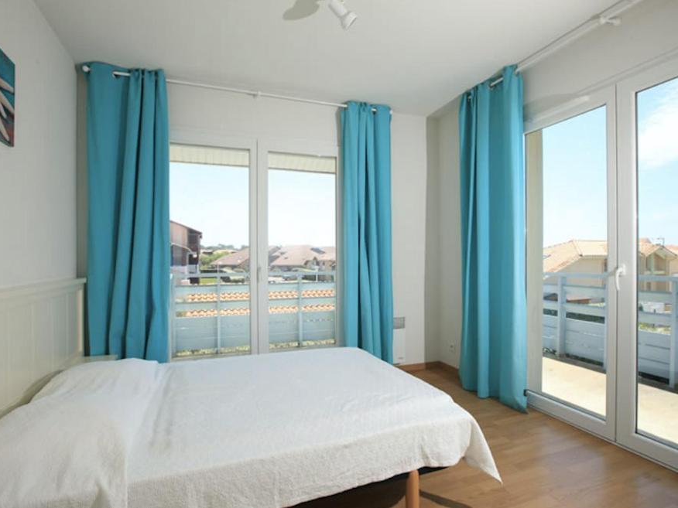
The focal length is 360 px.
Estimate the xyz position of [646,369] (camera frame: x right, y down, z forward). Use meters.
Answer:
(1.85, 0.69, 2.14)

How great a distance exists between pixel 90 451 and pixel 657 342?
111 inches

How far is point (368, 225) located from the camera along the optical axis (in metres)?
3.39

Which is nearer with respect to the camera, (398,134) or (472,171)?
(472,171)

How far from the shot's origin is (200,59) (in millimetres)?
2674

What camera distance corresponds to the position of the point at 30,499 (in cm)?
103

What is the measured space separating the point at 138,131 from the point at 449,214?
2.87 metres

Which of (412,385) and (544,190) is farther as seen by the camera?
(544,190)

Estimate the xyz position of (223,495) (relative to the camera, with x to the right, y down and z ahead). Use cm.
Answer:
(-39, 81, 121)

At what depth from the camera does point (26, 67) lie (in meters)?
1.99

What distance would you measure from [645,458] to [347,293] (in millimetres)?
2255

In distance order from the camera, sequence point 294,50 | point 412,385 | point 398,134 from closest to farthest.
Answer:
point 412,385 < point 294,50 < point 398,134

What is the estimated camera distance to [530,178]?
292cm

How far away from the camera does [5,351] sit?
5.36ft

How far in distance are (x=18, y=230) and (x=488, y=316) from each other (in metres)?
3.20

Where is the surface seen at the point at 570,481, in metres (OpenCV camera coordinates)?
(1.21, 1.19, 1.87)

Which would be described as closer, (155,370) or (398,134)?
(155,370)

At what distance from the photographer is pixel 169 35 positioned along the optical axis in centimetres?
238

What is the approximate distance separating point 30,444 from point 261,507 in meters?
0.76

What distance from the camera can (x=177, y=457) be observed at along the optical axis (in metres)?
1.24

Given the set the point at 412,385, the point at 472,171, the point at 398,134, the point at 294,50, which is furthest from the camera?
the point at 398,134

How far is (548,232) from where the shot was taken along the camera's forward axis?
9.06ft

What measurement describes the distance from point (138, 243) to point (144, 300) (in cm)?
43
